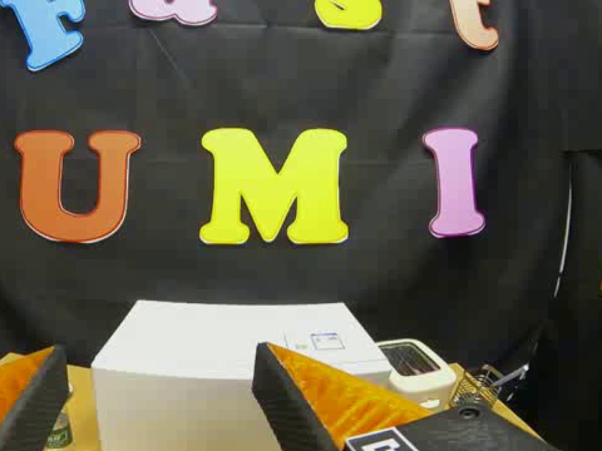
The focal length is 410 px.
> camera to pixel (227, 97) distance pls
852 mm
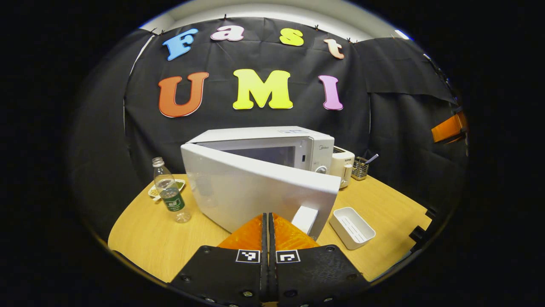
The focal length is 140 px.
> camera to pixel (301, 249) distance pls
66 mm
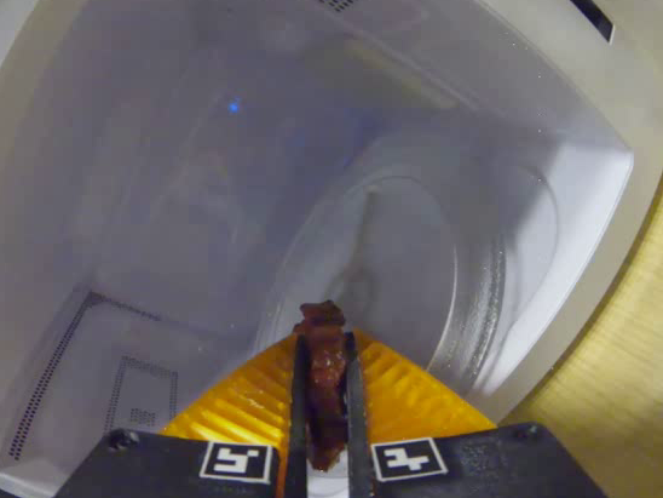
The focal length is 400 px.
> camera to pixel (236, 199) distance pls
343 mm
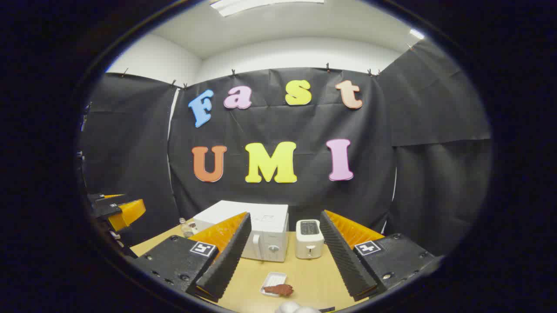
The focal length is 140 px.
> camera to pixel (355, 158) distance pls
880 mm
